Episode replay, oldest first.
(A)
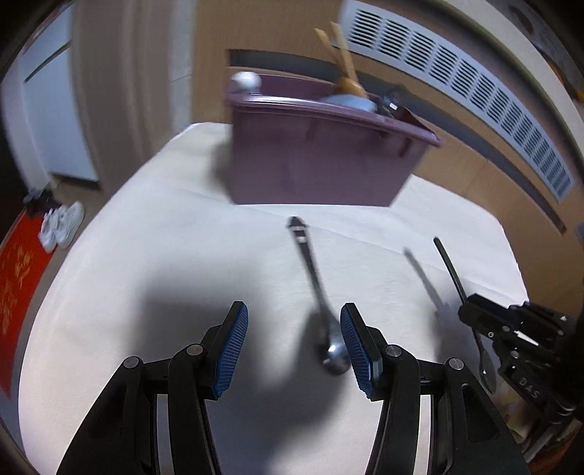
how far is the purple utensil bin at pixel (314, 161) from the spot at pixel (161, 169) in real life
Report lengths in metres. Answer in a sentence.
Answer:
It's about 0.168 m.
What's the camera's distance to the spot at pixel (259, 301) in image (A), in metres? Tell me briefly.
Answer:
About 0.151 m.
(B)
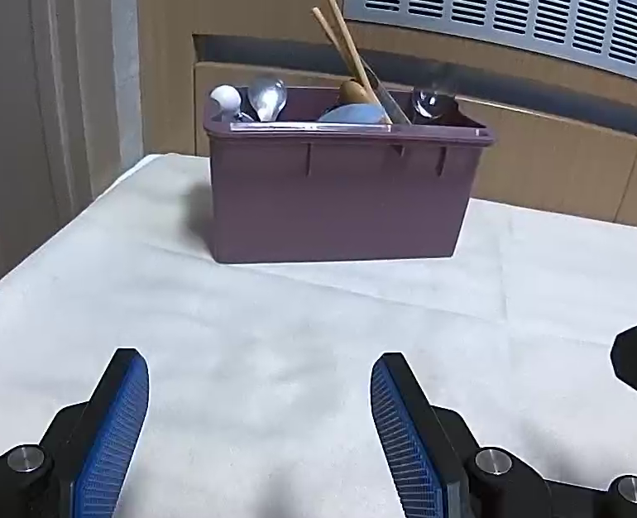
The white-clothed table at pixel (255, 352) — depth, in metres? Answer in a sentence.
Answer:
It's 0.281 m away.
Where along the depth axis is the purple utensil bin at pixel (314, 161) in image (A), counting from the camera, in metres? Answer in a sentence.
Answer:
The purple utensil bin at pixel (314, 161) in image (A) sits about 0.174 m away.
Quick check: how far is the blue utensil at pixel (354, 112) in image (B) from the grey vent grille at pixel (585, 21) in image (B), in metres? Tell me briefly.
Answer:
roughly 0.245 m
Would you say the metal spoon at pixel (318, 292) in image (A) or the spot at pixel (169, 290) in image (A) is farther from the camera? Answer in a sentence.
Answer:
The metal spoon at pixel (318, 292) in image (A) is farther.
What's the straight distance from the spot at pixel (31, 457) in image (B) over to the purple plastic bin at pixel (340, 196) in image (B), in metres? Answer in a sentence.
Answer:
I get 0.275 m.
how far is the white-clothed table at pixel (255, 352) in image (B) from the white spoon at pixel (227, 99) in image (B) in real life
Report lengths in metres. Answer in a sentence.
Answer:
The distance is about 0.170 m.
